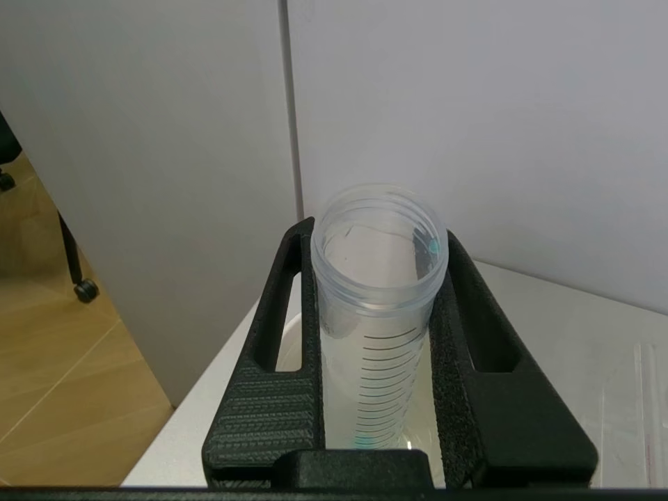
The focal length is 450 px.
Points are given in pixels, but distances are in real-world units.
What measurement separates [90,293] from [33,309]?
0.611 feet

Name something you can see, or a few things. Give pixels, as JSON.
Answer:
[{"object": "empty clear test tube", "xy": [375, 312]}]

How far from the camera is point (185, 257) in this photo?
60.0 cm

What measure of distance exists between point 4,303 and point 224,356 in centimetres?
155.1

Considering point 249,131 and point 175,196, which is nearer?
point 249,131

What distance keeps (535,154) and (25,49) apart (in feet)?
1.65

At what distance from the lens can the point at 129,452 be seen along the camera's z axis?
109.9 cm

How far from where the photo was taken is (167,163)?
1.571 feet

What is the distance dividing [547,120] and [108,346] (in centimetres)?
137.1

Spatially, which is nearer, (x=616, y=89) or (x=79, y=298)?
(x=616, y=89)

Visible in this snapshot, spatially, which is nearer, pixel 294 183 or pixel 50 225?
pixel 294 183

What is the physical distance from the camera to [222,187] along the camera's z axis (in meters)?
0.45

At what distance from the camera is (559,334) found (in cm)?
27.8

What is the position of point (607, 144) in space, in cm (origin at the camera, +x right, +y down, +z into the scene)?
(15.0, -5.8, 24.5)

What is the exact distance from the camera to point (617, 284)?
11.66 inches

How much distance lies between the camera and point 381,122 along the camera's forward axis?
0.30 metres

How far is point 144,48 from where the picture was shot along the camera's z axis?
376 millimetres

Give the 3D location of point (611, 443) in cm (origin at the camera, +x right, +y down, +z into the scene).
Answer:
(14.1, 9.8, 22.8)
